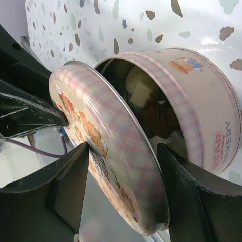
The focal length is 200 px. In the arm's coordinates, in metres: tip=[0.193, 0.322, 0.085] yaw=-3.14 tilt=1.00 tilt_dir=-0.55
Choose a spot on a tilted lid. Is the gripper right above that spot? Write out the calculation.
Tilted lid: at (92, 121)
Where the gripper would land: (123, 147)
Error right in the image ~ 0.014 m (as if seen from straight overhead; perspective puts the point's pixel left of the landing spot)
Error up in the image ~ 0.034 m
Image right, in the arm's axes = (cos(yaw), sin(yaw)) = (cos(-3.14), sin(-3.14)) = (-1.000, -0.002)
Image up, in the arm's axes = (-sin(yaw), cos(yaw)) = (0.002, -1.000)
Move = error right * image right + error up * image up = 0.014 * (-1.000, -0.002) + 0.034 * (0.002, -1.000) = (-0.014, -0.034) m
Target = tip + move = (0.193, 0.322) + (-0.014, -0.034) = (0.179, 0.288) m
Length of the move = sqrt((-0.014)**2 + (-0.034)**2) = 0.037 m
Lined up (within 0.02 m)? 0.037 >= 0.02, so no
